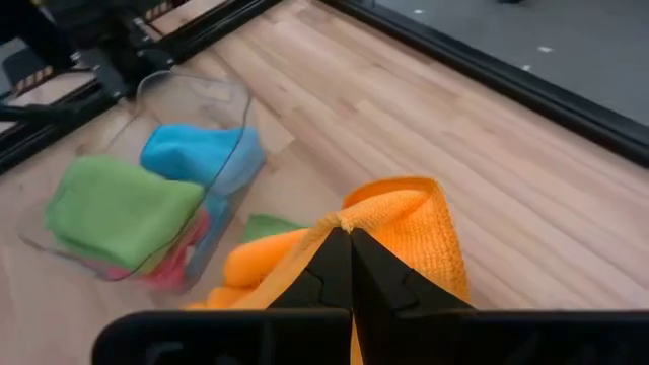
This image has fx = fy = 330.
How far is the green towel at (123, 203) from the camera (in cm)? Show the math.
Actual size ~ 10.2 cm
Opposite edges: (105, 260), (136, 166)
Size in pixels = sqrt((136 - 105)**2 + (260 - 166)**2) = 99 px
Distance = focal length * actual size / size in pixels = 330 * 10.2 / 99 = 34.0 cm
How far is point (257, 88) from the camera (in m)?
0.549
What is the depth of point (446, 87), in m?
0.489
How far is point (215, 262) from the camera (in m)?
0.397
